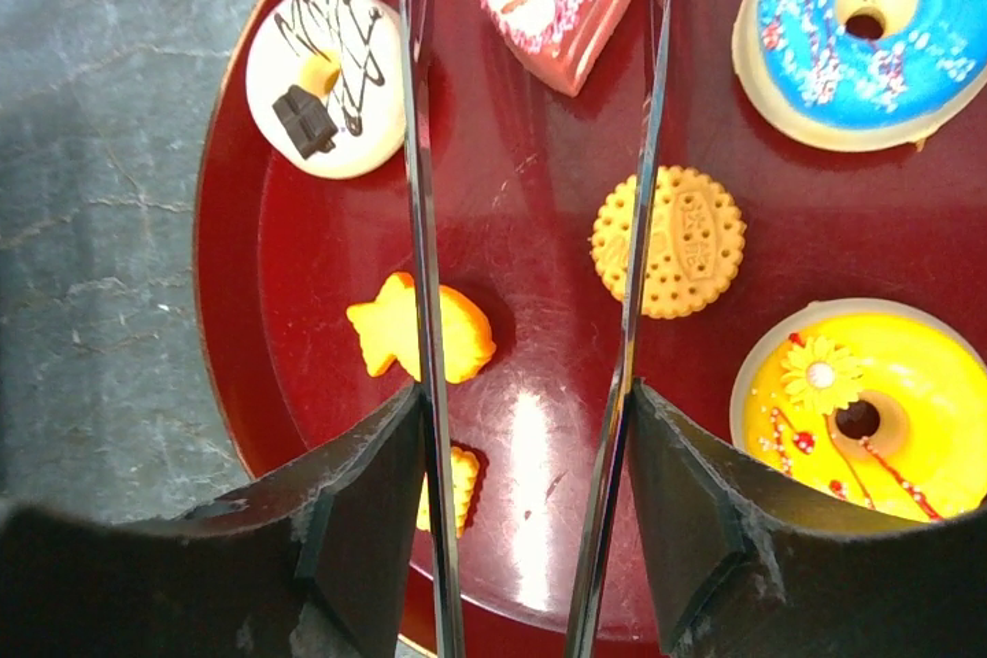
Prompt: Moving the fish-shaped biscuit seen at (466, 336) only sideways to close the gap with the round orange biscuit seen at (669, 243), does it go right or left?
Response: right

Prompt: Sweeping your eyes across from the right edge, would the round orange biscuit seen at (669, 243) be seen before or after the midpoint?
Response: before

